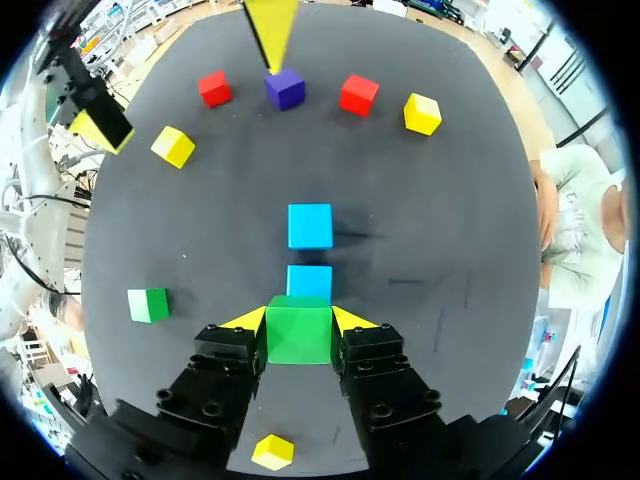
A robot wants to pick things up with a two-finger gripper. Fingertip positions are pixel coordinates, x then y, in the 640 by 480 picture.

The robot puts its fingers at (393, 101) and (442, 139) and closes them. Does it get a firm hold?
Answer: Yes

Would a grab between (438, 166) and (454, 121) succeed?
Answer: No

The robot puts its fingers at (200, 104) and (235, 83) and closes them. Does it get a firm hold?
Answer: Yes

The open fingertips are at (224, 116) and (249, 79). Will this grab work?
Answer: No

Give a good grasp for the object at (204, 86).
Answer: [[198, 103], [238, 84]]

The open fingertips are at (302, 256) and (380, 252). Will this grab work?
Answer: No

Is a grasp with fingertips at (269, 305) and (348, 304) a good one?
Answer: No

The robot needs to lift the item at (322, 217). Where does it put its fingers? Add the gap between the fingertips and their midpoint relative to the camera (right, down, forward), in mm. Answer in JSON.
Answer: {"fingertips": [[278, 231], [344, 230]], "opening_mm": 52, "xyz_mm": [4, -1, 165]}

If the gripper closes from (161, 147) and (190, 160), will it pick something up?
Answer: Yes

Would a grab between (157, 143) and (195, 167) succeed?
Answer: Yes

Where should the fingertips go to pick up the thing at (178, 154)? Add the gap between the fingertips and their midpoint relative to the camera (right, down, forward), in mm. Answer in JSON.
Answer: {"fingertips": [[158, 173], [196, 129]], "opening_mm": 61, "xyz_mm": [-138, -87, 182]}

